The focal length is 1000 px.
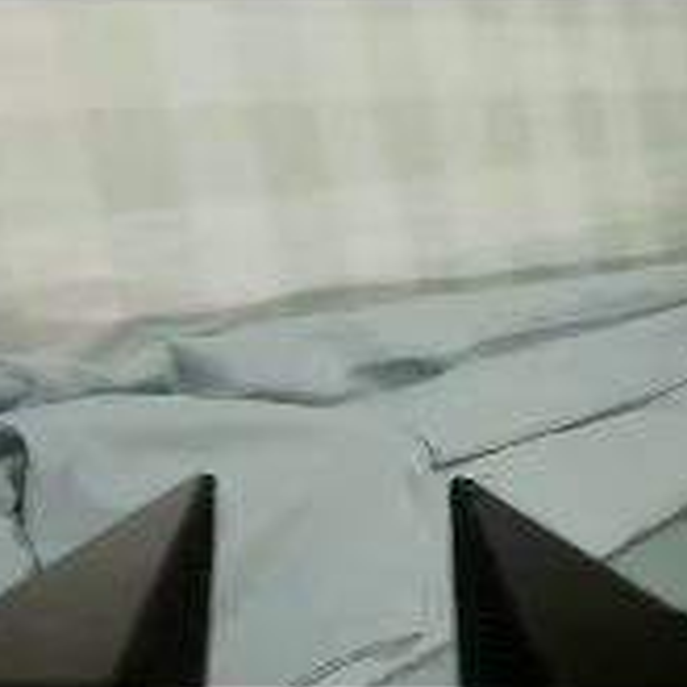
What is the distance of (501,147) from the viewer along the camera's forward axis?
0.528 meters

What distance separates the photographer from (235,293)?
0.402 m

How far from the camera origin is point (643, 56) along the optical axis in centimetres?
63.5

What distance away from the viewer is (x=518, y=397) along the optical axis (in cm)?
51.1

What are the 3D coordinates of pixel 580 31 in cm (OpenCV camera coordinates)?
(14.0, -18.4, 59.1)

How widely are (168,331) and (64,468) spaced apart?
0.066 metres

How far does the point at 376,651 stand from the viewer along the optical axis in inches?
16.94

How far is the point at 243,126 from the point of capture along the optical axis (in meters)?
0.414

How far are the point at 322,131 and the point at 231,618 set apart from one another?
0.212 meters

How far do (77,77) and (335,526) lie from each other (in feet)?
0.675

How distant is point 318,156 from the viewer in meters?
0.441

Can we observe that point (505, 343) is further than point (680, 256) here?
No

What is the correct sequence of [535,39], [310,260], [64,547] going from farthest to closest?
[535,39]
[310,260]
[64,547]

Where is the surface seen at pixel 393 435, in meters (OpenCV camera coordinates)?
(0.022, 0.041, 0.449)

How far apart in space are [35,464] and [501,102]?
31.9 centimetres

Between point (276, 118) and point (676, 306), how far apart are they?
0.326 metres

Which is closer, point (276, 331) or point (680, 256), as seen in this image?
point (276, 331)

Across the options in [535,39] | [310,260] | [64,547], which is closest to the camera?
[64,547]

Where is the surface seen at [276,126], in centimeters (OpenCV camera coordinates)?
(-2.8, -9.2, 42.6)

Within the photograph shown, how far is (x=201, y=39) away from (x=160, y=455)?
0.552 ft

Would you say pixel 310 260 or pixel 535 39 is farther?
pixel 535 39

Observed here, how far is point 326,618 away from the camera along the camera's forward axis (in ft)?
1.356

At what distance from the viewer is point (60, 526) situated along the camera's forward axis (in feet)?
1.120
